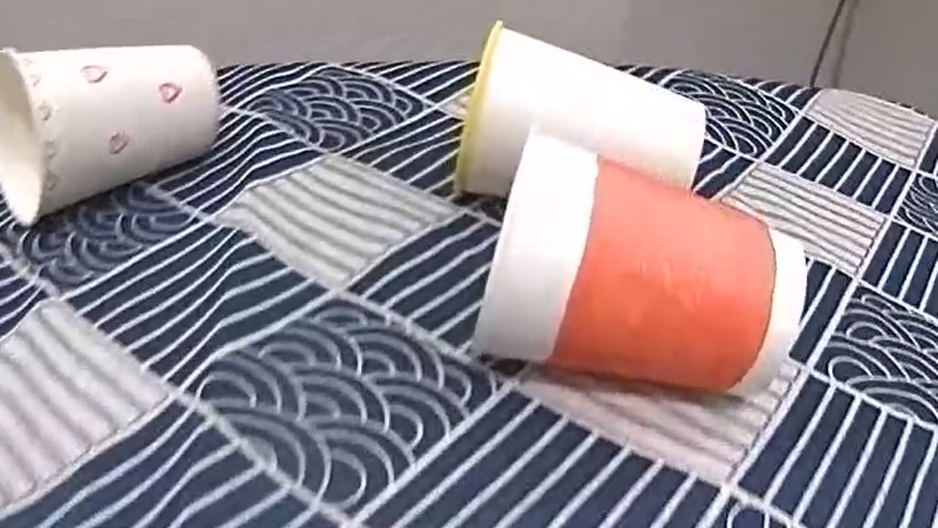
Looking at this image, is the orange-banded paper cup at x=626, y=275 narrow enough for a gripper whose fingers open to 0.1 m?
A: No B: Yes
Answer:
B
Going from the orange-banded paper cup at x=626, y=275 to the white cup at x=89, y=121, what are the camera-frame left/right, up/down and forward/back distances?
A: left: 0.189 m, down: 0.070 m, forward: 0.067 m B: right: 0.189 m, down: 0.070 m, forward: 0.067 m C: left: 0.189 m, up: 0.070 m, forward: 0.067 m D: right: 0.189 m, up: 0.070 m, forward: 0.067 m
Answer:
C
